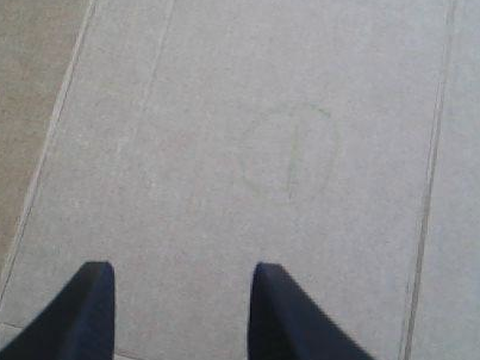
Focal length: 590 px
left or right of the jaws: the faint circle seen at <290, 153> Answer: right
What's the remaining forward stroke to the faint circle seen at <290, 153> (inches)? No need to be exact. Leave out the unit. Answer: 7
